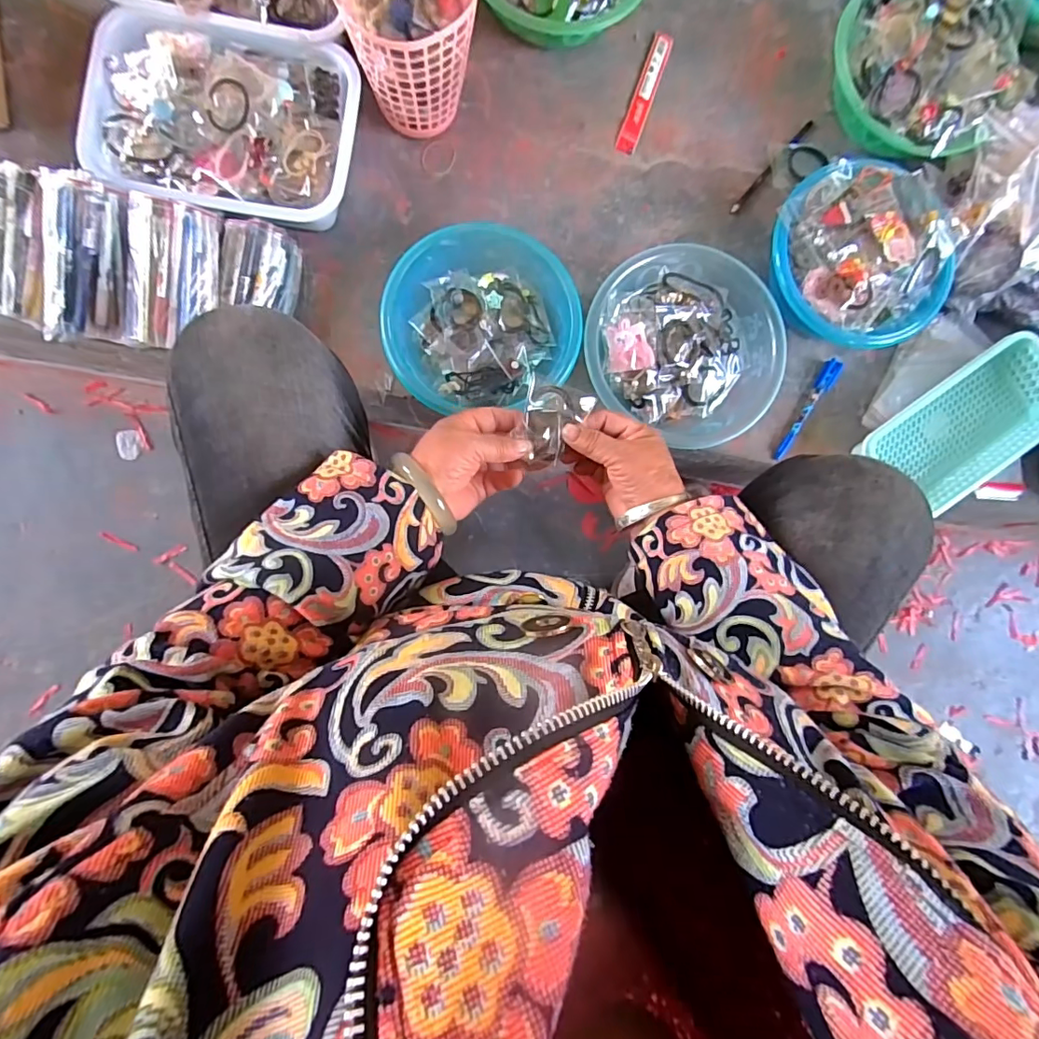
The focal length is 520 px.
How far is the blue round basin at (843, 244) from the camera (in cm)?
66.0
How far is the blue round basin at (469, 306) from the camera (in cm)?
62.8
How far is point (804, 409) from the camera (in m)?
0.68
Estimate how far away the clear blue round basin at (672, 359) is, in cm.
65.2
